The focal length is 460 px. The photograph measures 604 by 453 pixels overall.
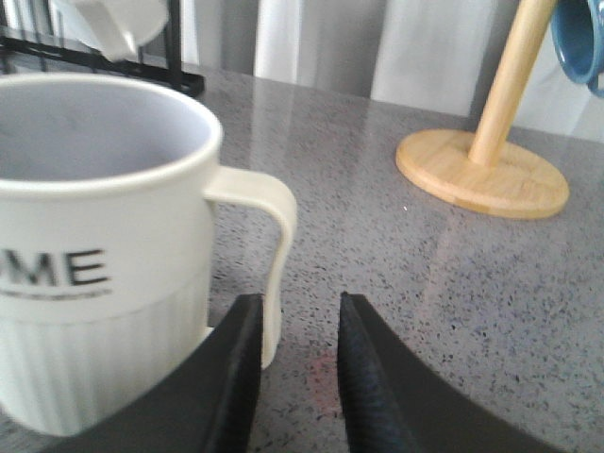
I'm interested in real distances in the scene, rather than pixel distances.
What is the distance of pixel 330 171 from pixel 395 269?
0.116 m

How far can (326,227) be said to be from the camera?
27.6 centimetres

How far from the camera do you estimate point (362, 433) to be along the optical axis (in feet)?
0.327

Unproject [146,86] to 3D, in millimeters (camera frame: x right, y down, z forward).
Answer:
(-55, -45, 161)

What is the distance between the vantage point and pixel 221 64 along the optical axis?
0.555 m

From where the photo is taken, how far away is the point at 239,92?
46.8 cm

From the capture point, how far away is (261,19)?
0.506 metres

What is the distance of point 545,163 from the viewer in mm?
377

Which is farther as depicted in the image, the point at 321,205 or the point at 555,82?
the point at 555,82

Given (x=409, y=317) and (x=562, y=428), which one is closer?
(x=562, y=428)

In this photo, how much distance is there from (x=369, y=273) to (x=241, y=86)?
1.026 ft

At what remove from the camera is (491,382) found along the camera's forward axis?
19.2 cm

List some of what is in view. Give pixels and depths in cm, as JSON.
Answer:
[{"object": "cup", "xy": [104, 256], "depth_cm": 11.5}]

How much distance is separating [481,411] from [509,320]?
0.176 metres

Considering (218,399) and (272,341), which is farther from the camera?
(272,341)

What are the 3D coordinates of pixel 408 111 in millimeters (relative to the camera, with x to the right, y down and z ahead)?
(107, -109, 482)

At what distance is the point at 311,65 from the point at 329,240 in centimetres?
31.5

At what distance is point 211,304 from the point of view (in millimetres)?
210
